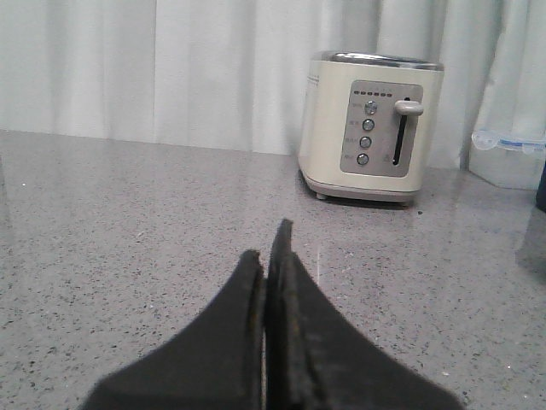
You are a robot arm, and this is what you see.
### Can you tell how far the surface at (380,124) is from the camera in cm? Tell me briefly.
Around 48.9 cm.

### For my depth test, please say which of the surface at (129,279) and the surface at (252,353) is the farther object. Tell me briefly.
The surface at (129,279) is farther.

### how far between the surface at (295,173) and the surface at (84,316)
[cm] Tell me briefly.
About 42.3 cm.

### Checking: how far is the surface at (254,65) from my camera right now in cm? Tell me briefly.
Somewhere near 72.9 cm.

